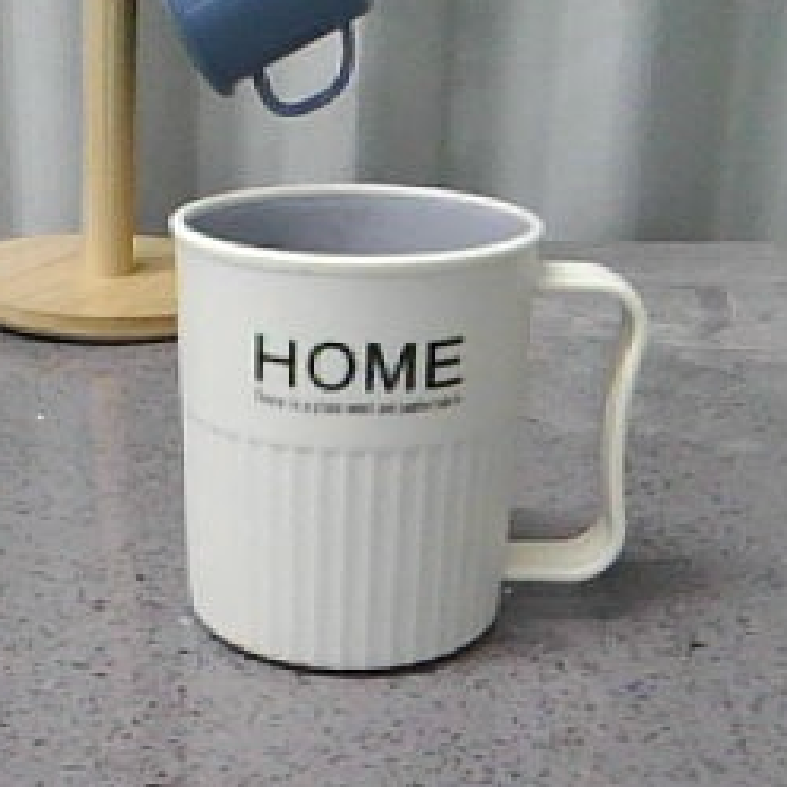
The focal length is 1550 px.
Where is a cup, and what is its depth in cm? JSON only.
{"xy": [363, 420], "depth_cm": 31.7}
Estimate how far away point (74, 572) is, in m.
0.391
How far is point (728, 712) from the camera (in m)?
0.329
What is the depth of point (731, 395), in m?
0.533
